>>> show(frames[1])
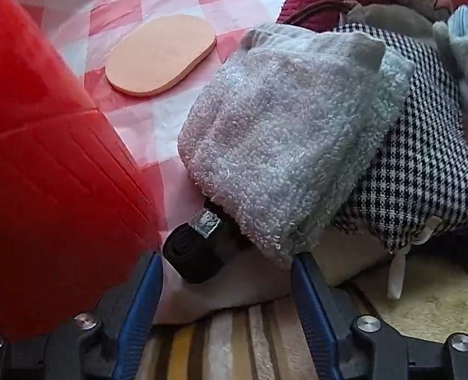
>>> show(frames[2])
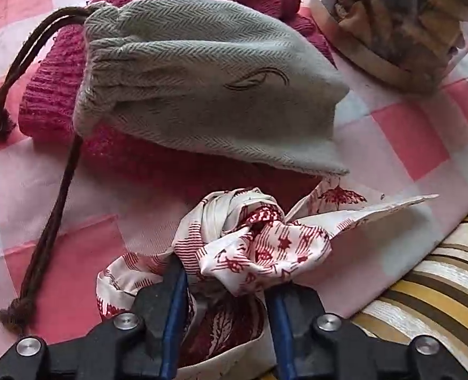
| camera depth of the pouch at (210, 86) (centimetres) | 12.3 |
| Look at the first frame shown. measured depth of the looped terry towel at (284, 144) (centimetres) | 12.2 |
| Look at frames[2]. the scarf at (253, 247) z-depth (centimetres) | 10.0 |
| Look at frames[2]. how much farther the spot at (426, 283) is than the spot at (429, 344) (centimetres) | 8.6 |
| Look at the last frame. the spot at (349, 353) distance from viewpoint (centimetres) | 6.8 |
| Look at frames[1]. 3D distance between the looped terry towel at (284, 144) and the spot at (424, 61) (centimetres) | 8.9 |
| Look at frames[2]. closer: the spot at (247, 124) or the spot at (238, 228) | spot at (238, 228) |
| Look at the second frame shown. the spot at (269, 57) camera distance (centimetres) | 12.8 |
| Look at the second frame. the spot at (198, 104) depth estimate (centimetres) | 12.7 |
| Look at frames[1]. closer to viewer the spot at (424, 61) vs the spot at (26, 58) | spot at (26, 58) |
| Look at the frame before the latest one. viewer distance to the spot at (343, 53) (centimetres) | 11.5 |
